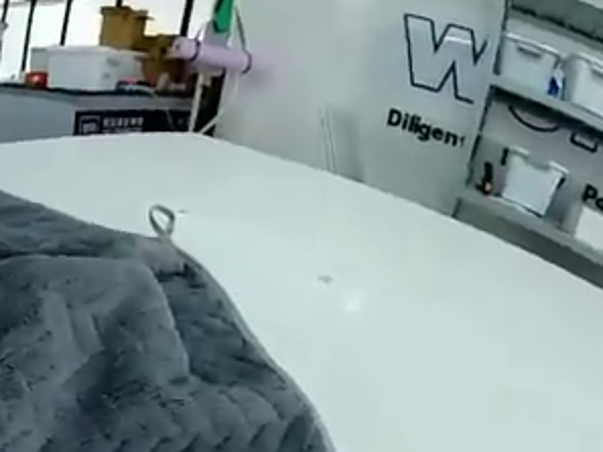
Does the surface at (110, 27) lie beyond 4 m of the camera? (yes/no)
No.

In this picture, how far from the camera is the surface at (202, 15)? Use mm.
Close to 3992 mm.

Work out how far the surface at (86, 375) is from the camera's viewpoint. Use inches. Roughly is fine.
Maybe 7 in.

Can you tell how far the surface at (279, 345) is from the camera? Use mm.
Roughly 309 mm.

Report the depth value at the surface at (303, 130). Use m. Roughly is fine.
Around 2.96 m.

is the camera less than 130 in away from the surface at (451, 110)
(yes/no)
Yes.

